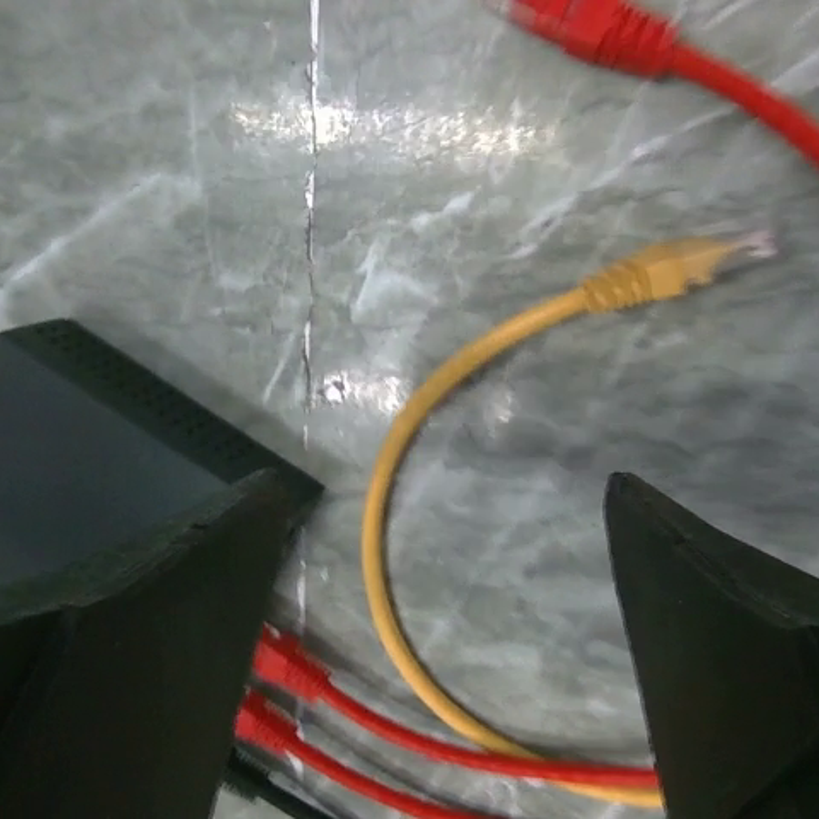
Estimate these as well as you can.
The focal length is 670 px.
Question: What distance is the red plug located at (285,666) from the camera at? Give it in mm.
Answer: Around 211 mm.

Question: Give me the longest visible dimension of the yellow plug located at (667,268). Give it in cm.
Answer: Around 4.6 cm.

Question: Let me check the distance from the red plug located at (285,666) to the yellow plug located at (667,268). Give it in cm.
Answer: Around 16.4 cm.

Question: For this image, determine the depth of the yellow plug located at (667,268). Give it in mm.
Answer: Around 150 mm.

